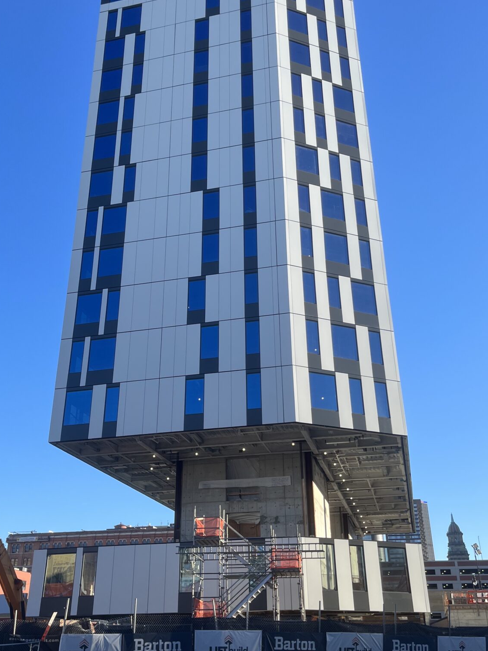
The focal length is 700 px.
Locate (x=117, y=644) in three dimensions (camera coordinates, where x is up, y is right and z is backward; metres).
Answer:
(-10.07, -4.01, -22.70)

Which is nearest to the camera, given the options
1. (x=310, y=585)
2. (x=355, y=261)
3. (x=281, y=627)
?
(x=281, y=627)

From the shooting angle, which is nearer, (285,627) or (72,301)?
(285,627)

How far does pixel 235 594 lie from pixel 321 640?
1811 centimetres

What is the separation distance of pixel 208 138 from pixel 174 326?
1483 centimetres

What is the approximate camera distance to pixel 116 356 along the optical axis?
46.3 meters

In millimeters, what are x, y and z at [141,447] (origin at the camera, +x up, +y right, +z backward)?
(-8088, -6815, -46962)

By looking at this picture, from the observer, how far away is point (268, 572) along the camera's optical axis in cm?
3904

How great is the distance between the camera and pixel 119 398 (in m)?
44.9

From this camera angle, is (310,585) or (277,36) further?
(277,36)

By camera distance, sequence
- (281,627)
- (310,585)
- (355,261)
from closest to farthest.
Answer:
(281,627)
(310,585)
(355,261)

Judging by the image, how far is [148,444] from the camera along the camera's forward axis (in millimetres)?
46017

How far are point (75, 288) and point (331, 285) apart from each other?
17994mm

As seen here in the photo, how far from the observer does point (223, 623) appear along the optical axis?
34578mm

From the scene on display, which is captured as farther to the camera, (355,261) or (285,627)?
(355,261)

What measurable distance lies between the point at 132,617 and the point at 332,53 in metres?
43.7

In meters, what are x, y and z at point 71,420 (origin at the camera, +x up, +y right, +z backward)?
(-6.10, -11.06, -45.35)

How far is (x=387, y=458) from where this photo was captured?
165ft

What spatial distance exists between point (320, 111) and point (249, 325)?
1885cm

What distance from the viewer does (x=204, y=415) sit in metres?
42.9

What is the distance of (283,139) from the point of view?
163 feet

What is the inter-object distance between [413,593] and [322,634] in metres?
23.4

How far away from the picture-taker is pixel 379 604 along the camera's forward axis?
4408 cm
